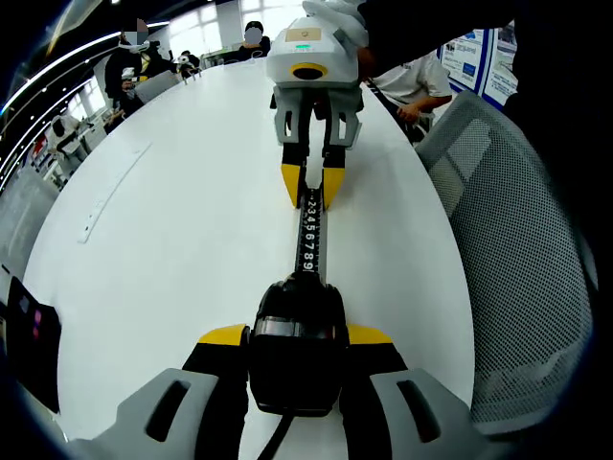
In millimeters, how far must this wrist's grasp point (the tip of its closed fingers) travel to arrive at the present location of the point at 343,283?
72

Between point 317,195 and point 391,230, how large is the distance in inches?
3.55

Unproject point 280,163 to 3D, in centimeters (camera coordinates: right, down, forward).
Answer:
(-3.0, -9.8, 27.2)

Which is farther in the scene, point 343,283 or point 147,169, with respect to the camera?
point 147,169

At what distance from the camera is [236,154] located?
11.49 inches

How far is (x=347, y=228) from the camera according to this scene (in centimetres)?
20.9

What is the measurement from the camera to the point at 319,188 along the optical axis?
228 millimetres

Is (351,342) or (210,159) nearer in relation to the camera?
(351,342)

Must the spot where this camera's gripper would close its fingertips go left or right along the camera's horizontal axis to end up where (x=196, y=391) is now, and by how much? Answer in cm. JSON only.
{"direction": "left", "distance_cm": 3.9}

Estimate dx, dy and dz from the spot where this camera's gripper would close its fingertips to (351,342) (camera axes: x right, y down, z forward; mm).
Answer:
(20, -6, -31)

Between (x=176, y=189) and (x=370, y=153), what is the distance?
0.980ft

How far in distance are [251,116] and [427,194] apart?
0.37m

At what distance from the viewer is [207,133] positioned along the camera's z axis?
350 mm

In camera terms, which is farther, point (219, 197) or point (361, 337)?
point (219, 197)

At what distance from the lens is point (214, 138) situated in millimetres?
333

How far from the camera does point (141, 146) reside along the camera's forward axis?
1.223 ft

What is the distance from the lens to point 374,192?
0.781 feet

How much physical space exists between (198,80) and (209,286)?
1.28 m

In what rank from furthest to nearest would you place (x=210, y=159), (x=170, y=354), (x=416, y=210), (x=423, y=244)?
(x=210, y=159), (x=416, y=210), (x=423, y=244), (x=170, y=354)

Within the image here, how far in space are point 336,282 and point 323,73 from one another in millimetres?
175

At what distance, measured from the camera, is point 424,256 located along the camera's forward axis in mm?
188

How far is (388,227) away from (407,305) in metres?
0.09

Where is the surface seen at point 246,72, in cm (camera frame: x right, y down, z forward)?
(-27.6, -81.5, 76.0)

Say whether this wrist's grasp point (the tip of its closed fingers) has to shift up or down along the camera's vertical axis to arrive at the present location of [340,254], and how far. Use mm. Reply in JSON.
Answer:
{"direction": "up", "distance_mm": 38}

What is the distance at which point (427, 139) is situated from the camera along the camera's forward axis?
269 mm

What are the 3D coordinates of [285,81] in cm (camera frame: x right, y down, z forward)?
(-1.3, -13.2, 14.0)

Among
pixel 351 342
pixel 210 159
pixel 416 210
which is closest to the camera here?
pixel 351 342
